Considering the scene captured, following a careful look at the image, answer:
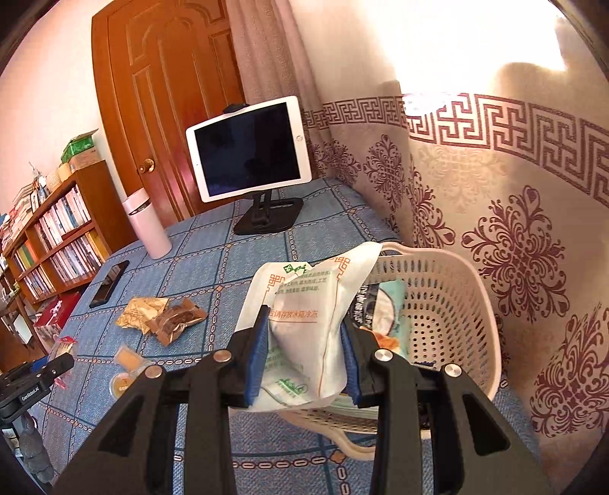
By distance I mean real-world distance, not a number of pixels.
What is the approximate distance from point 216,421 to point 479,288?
18.6cm

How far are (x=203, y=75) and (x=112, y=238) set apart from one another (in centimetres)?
84.9

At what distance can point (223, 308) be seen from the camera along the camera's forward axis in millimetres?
308

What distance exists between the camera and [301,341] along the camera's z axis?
0.317 feet

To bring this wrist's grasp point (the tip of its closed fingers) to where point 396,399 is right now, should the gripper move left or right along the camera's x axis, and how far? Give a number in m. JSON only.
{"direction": "right", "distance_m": 0.026}

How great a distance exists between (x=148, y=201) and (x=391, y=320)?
0.519m

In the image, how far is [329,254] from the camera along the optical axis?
355 mm

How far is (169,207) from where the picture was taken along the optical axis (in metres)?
1.028

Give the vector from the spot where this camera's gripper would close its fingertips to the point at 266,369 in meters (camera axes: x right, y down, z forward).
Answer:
(-0.018, 0.019, -0.031)

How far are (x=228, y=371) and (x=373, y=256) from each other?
8.3cm

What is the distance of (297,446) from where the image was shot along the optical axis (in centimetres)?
14.6

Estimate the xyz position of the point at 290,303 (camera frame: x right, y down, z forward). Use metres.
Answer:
(-0.006, 0.025, 0.109)

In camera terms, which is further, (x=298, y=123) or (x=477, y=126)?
(x=298, y=123)

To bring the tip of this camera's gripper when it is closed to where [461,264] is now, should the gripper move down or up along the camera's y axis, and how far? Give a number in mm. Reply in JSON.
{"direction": "up", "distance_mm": 25}

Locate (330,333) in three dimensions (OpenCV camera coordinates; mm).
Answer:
(12, 35, 95)

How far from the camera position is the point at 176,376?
0.067 meters

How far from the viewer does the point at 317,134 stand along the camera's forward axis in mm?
553

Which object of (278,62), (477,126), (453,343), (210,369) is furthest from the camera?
(278,62)

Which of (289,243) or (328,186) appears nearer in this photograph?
(289,243)

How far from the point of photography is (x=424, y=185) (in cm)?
21.4

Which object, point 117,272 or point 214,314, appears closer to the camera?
point 214,314

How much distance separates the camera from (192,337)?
272 millimetres

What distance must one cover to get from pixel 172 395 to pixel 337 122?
1.606ft

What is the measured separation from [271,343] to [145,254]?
1.869ft

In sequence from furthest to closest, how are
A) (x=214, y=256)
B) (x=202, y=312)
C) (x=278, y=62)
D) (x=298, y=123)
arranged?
(x=278, y=62) > (x=214, y=256) > (x=298, y=123) > (x=202, y=312)

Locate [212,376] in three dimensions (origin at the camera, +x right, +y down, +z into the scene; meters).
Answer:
(-0.030, 0.041, 0.065)

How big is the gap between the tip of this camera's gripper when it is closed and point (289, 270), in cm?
2.9
